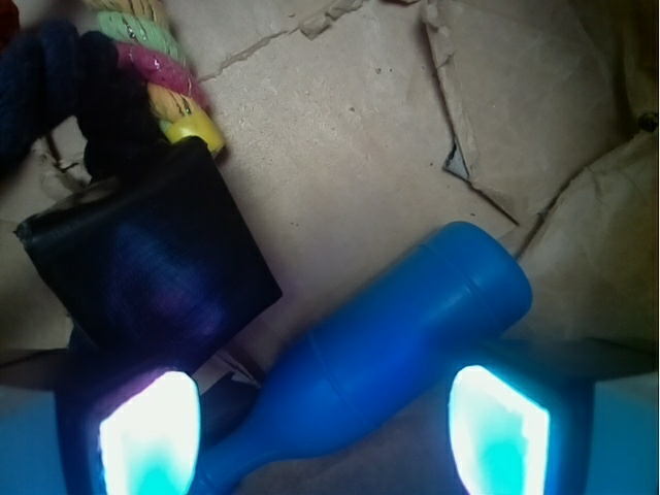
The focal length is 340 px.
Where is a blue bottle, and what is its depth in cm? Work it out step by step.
Location: (367, 360)
Edge pixels: (314, 326), (386, 418)
Apparent span = sqrt((386 - 314)^2 + (418 - 326)^2) = 117 px
Actual span: about 3.1 cm
Depth = focal length * actual span / apparent span = 340 * 3.1 / 117 = 9.0 cm
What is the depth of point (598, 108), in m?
0.099
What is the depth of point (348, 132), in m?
0.103
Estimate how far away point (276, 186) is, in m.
0.105
